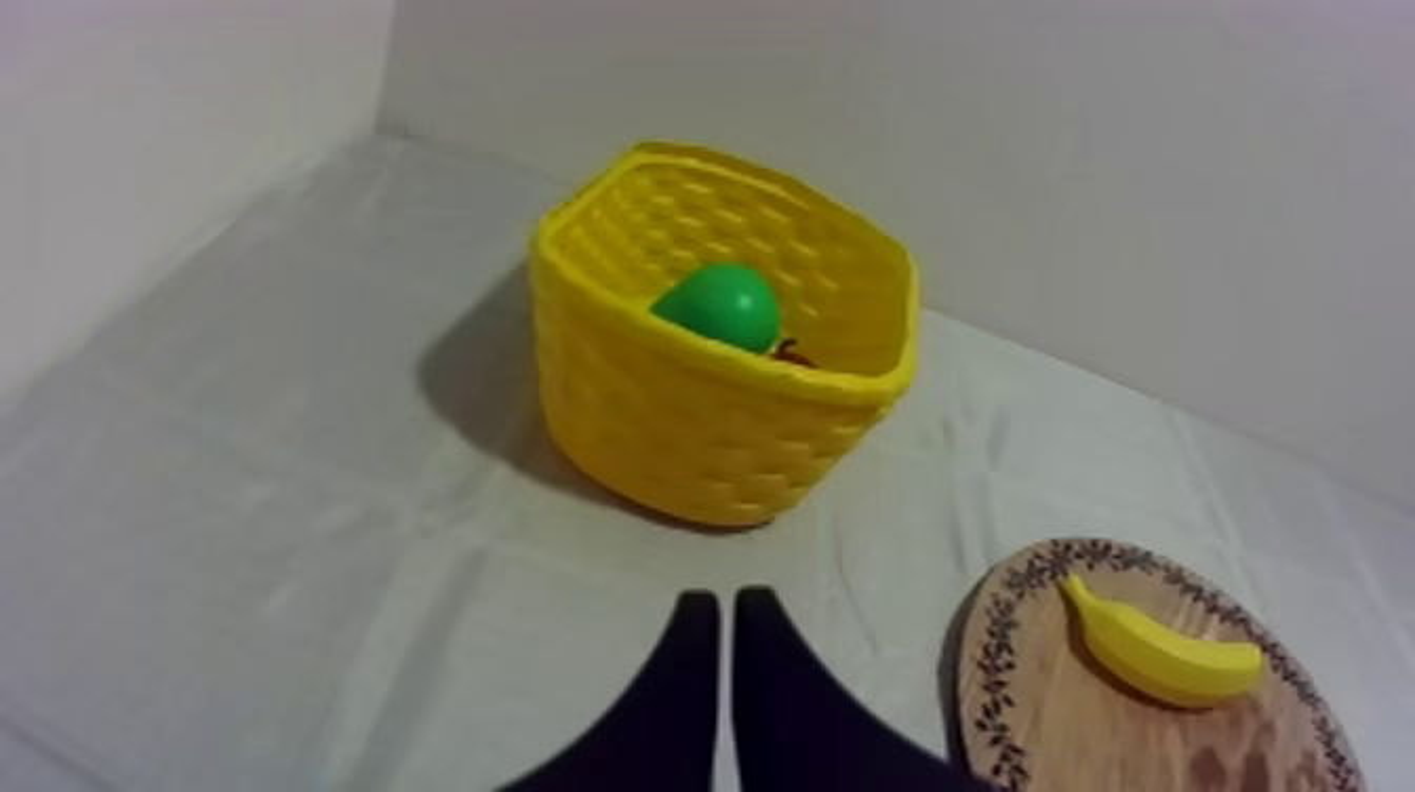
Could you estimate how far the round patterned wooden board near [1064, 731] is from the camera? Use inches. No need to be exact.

Looks like 13 inches.

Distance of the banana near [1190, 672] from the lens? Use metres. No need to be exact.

Close to 0.37 metres.

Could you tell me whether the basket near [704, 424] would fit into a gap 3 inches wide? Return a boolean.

False

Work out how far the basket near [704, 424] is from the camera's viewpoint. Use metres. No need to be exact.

That's 0.34 metres.

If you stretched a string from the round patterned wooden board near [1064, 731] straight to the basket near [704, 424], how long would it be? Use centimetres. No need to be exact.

roughly 23 centimetres

